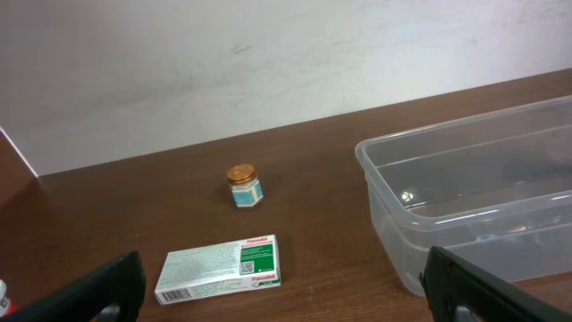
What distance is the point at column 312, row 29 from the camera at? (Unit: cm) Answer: 54.9 cm
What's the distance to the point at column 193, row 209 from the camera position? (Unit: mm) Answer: 431 mm
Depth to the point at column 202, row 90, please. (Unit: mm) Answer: 594 mm
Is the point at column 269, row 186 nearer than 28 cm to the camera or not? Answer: no
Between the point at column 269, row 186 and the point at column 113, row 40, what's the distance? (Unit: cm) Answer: 41.1 cm
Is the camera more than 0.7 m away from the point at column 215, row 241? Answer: no
